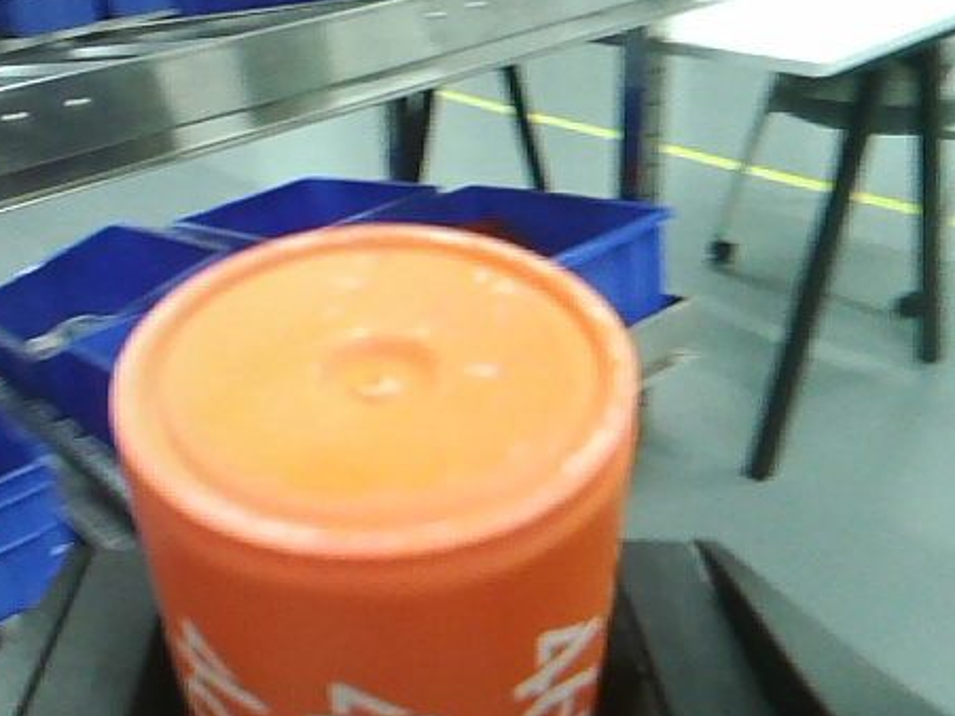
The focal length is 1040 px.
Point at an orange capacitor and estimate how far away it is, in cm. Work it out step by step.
Position in the image: (375, 405)
Edge pixels: (145, 547), (617, 547)
Size in pixels = 617 - 145 = 472 px
Physical size ~ 3.8 cm
Depth = focal length * physical size / size in pixels = 1040 * 3.8 / 472 = 8.4 cm
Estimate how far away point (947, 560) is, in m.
1.872
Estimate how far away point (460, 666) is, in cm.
7.9
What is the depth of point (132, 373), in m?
0.090
